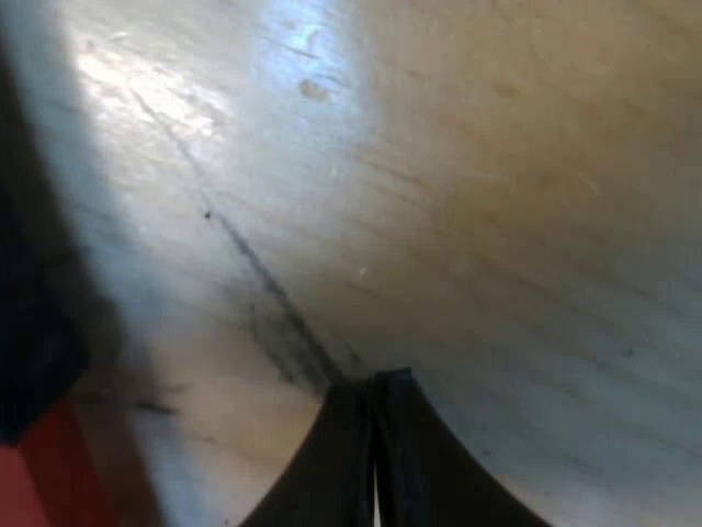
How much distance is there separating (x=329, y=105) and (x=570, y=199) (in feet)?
0.129

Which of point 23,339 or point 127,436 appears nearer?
point 23,339

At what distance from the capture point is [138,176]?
0.354 feet

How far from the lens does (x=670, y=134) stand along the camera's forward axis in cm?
9.7

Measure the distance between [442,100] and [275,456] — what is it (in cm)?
7.3

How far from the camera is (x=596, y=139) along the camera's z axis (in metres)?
0.099

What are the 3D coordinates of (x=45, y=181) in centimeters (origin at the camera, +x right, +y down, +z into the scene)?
(-5.1, -1.5, 11.0)

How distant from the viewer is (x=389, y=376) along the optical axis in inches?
4.59

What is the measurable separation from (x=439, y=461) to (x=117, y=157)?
68 millimetres

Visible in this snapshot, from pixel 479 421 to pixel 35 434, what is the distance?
7.4 cm

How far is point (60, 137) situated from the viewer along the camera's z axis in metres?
0.107

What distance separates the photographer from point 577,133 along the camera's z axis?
0.098 meters

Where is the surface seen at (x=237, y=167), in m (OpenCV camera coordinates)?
(-0.019, -0.017, 0.106)

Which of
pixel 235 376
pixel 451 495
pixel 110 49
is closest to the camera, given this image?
pixel 451 495

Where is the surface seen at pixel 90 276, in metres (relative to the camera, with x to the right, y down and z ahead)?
(-0.047, 0.000, 0.116)

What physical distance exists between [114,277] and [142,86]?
1.31 inches

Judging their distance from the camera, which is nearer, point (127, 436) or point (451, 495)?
point (451, 495)

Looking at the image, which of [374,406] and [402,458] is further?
[374,406]

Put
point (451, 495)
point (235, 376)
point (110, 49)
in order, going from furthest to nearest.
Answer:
point (235, 376)
point (110, 49)
point (451, 495)

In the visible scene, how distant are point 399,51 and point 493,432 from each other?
6.8 cm

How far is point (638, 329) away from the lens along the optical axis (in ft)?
0.361

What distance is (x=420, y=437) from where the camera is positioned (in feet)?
0.300

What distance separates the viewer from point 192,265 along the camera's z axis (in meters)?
0.113
